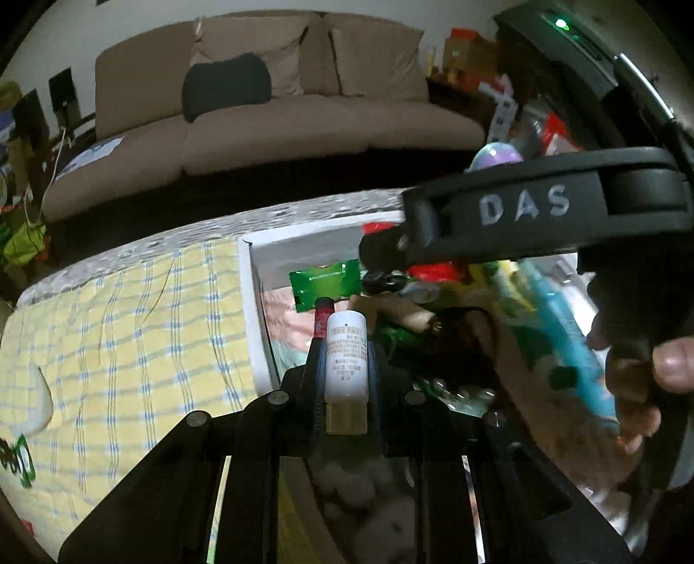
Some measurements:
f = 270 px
**What's the distance between the spot at (165, 234) and the spot at (391, 306)? Measure in inches.**
13.3

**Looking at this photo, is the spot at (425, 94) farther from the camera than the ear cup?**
no ear cup visible

**Is there a small white bottle in view?**
yes

**distance camera the yellow checked cloth at (129, 329)
Measure in inches.**
8.5

**Estimate depth: the spot at (158, 436). Measure in inches.**
6.2

**how far between the green packet at (328, 282) and the spot at (179, 413)
Measure in inches.**
6.8

